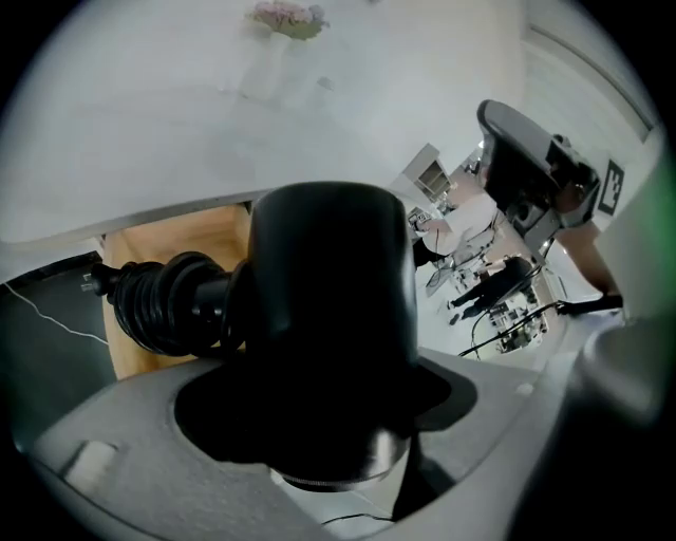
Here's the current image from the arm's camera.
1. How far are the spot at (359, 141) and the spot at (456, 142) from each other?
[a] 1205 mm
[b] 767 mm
a
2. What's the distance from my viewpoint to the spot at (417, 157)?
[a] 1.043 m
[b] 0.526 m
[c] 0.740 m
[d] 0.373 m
a
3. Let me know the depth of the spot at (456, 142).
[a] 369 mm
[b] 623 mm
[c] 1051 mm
c
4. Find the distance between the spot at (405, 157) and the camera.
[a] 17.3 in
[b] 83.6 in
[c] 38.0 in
c
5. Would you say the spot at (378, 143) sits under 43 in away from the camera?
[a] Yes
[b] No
a
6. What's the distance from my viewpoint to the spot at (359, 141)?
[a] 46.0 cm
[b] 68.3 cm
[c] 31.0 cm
b
